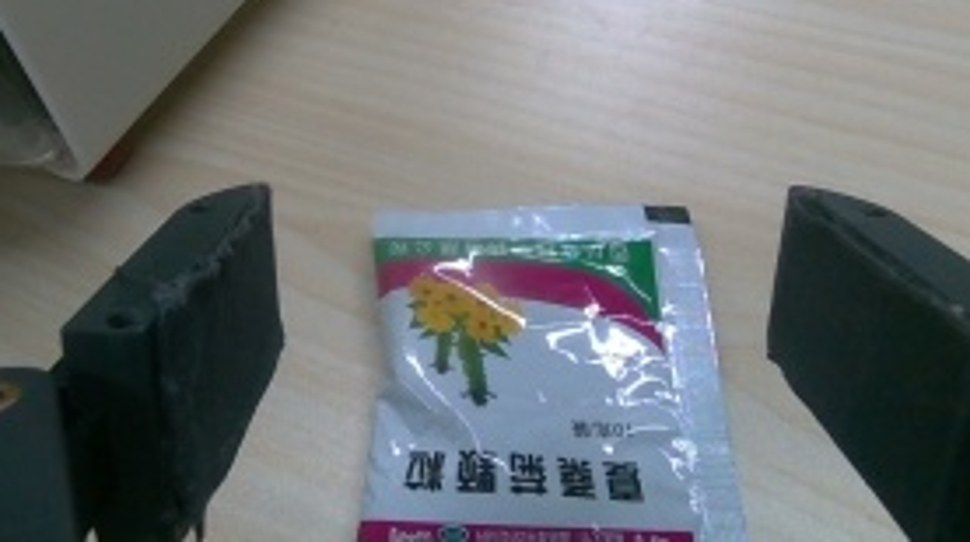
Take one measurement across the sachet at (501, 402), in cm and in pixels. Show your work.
True size ≈ 6.6 cm
Edge pixels: (376, 402), (723, 402)
Size in the image = 723 - 376 = 347 px
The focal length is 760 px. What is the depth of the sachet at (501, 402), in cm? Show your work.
Depth = focal length · true size / size in the image = 760 · 6.6 / 347 = 14.5 cm
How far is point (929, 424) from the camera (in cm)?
7.1
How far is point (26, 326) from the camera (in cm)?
15.9
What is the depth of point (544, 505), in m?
0.128
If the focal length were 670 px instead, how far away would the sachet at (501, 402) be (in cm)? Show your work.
Depth = focal length · true size / size in the image = 670 · 6.6 / 347 = 12.7 cm
